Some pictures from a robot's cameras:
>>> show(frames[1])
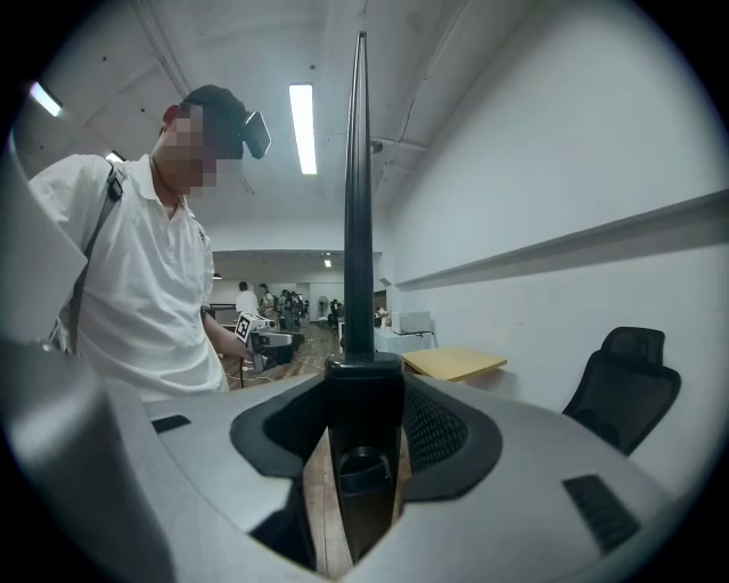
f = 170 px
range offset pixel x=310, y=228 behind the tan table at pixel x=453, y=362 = 2.07 metres
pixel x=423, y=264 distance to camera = 2.28 metres
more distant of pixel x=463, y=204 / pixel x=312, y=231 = Pixel x=312, y=231
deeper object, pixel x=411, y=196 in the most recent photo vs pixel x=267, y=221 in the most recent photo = Pixel x=267, y=221 in the most recent photo
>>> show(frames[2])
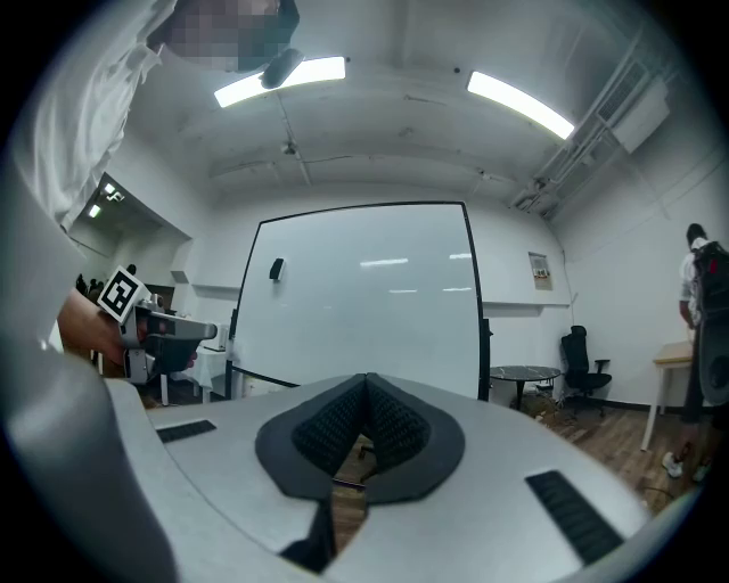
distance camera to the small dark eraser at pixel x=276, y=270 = 0.82 metres
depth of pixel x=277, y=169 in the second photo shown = 1.95 metres
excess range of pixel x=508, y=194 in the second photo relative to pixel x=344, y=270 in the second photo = 1.21 metres
